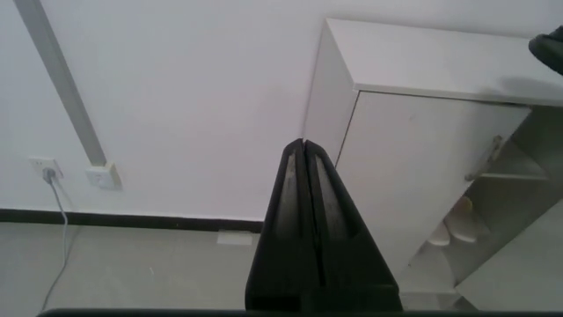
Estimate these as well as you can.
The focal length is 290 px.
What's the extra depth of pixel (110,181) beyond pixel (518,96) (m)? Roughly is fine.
0.44
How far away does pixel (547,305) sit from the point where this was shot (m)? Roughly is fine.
0.61
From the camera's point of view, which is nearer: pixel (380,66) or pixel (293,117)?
pixel (380,66)
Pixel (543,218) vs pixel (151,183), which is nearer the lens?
pixel (543,218)
